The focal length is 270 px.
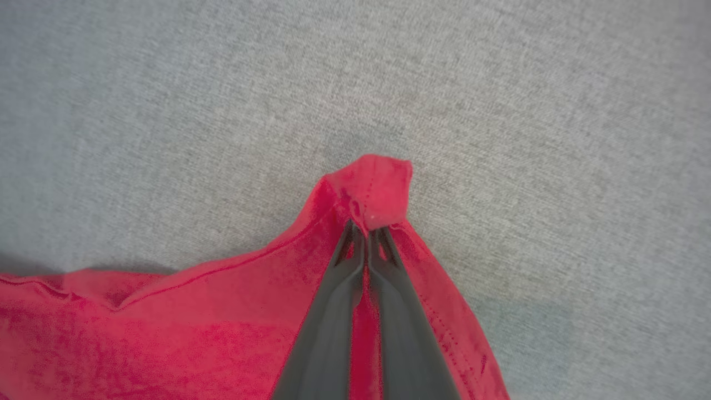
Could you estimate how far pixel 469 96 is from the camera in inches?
4.26

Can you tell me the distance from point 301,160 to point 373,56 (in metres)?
0.051

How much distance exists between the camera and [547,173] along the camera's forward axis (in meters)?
0.108

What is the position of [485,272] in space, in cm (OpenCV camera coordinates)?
(5.4, 3.1, 11.2)

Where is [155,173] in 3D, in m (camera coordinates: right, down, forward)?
(-0.089, -0.011, 0.120)

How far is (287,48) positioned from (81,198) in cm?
12.1

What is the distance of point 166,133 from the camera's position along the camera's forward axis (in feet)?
0.387

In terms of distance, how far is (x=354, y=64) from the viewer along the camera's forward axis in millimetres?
110

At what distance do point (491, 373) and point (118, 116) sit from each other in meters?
0.197

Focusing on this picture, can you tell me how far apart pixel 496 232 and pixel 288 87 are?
0.343 feet

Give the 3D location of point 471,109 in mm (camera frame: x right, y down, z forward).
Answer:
(47, -36, 108)

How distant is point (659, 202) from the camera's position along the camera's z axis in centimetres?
10.5

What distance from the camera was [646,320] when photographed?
4.27 inches

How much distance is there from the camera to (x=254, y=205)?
0.117 meters

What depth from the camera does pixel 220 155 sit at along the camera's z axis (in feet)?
0.382

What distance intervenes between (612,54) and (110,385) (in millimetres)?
263

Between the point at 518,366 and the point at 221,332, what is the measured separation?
0.421 feet

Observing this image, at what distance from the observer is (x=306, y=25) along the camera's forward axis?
0.111 meters
